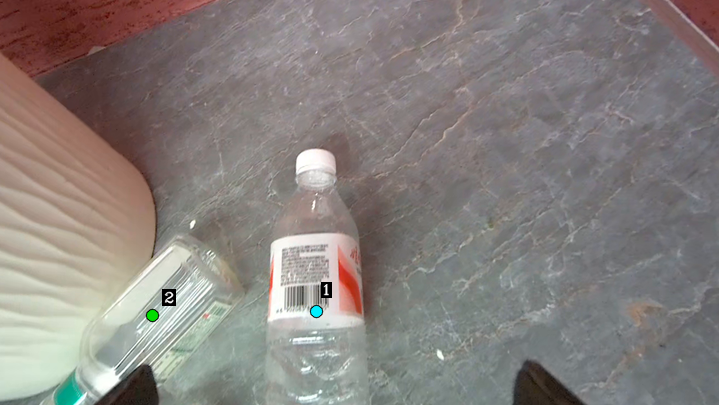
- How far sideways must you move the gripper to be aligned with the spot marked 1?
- 0.006 m to the left
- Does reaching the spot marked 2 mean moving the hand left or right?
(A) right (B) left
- B
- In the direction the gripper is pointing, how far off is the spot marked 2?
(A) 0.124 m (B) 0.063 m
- A
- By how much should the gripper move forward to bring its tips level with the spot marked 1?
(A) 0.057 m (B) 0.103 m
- B
